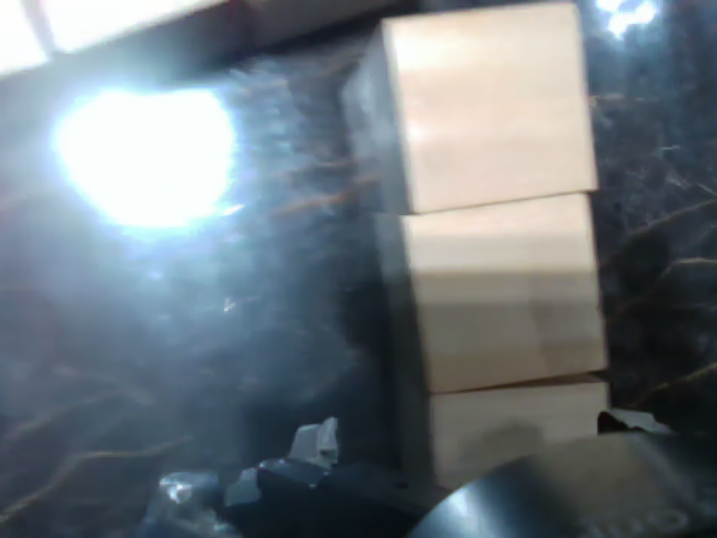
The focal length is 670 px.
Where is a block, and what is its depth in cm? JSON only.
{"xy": [468, 111], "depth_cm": 21.1}
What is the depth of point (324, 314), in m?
0.272
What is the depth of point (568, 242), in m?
0.220
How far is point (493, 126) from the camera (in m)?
0.213
